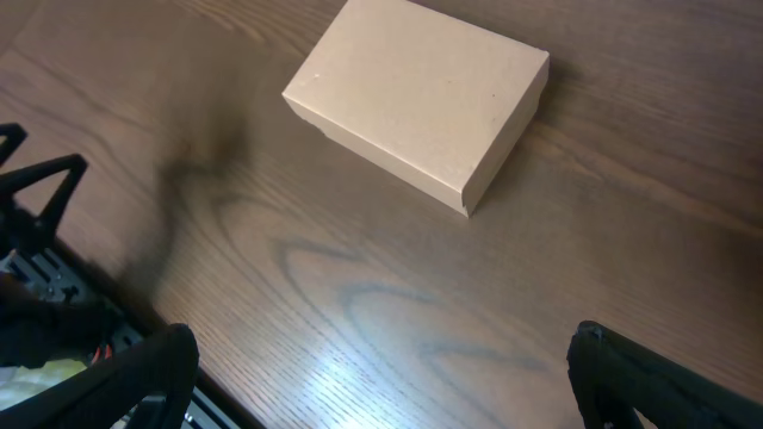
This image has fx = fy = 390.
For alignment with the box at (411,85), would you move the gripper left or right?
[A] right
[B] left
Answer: [A] right
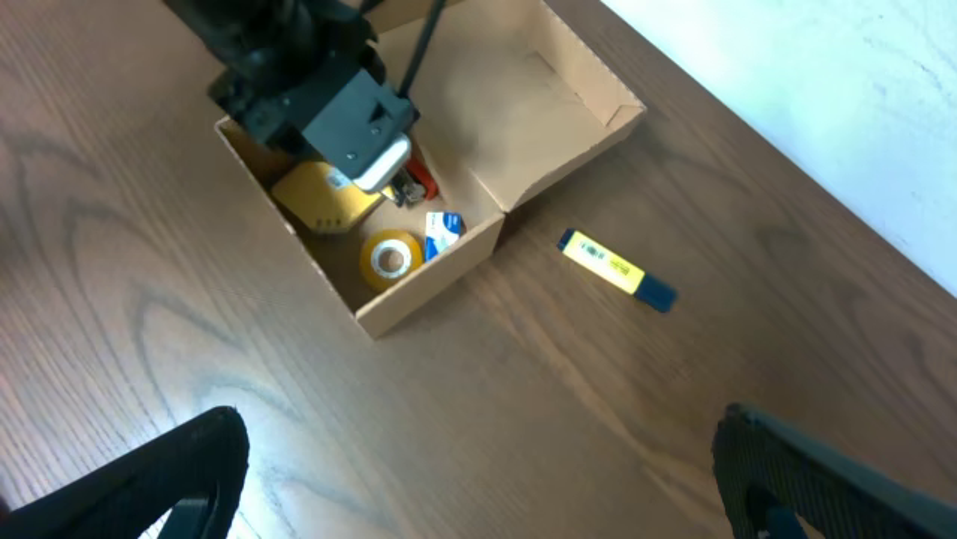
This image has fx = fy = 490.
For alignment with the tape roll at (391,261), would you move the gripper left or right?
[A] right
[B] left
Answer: [B] left
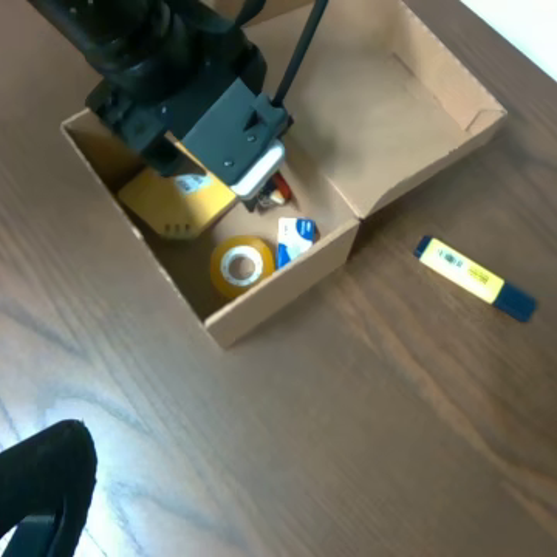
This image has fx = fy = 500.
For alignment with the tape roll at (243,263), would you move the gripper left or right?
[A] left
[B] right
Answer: [A] left
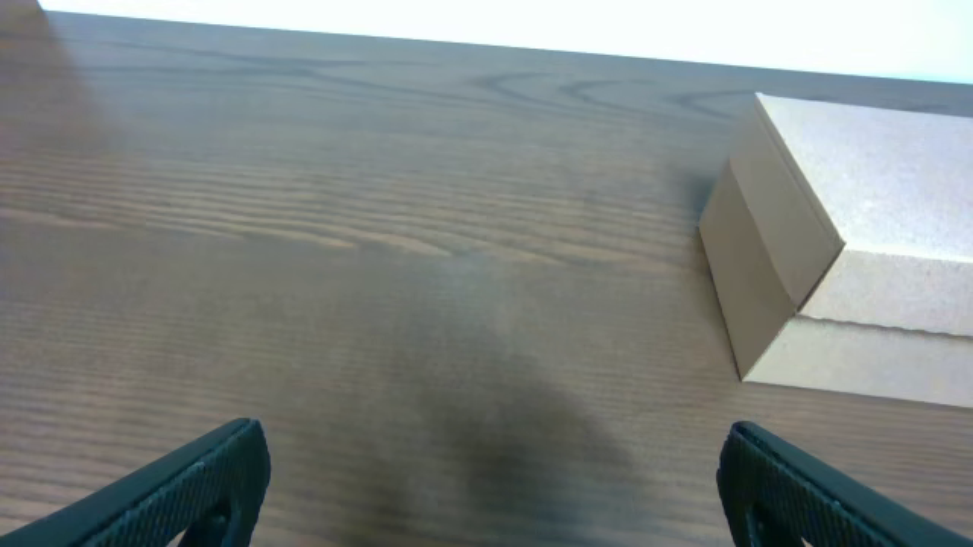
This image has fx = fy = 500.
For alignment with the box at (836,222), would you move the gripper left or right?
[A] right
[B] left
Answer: [A] right
